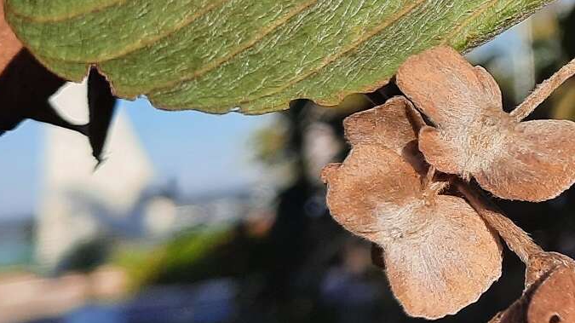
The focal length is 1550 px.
[request] Jaw opening for the dried flower cluster seen at (439, 175) in centimeters?
[reply] Approx. 2.6 cm
